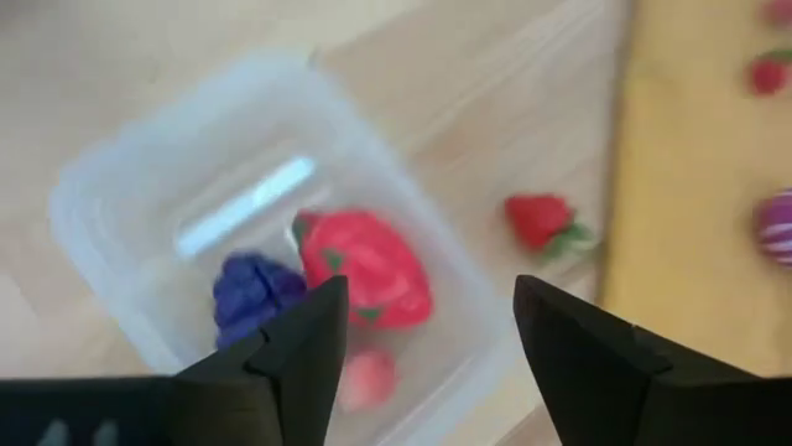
Q: Put a dot at the midpoint of the purple striped ball and the small pink lumpy fruit located at column 366, row 385: is the small pink lumpy fruit located at column 366, row 385 to the dot's right or left?
A: Left
Q: With y growing downward, would a filter keeping objects whose y is greater than the y of the purple striped ball keep the small pink lumpy fruit located at column 366, row 385?
A: Yes
Q: Sweeping your gaze from the left side of the picture, which of the strawberry located at column 540, row 214 or the purple striped ball would you notice earlier?
A: The strawberry
Q: If a waterline drawn on the image rose steadily from its bottom edge, which of the red toy fruit located at column 353, row 247 or the small pink lumpy fruit located at column 366, row 385 would it reach last?
A: The red toy fruit
